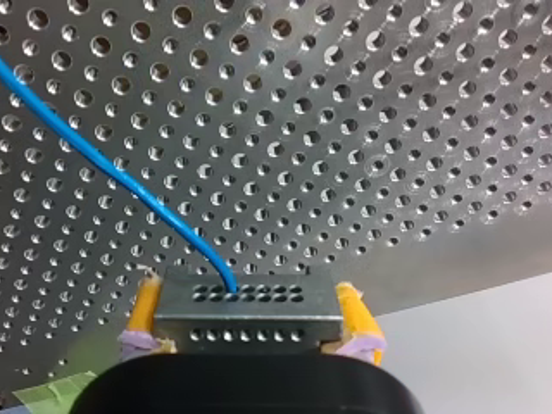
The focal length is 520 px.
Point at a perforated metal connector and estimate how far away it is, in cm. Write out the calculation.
Location: (276, 318)
Opposite edges: (159, 308), (340, 317)
Span in the image = √((340 - 159)² + (317 - 308)²) = 181 px
Actual span ≈ 4.0 cm
Distance from the camera = focal length × actual span / span in the image = 520 × 4.0 / 181 = 11.5 cm
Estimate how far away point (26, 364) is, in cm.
38.5
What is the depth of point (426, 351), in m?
0.43
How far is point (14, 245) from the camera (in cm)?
31.1
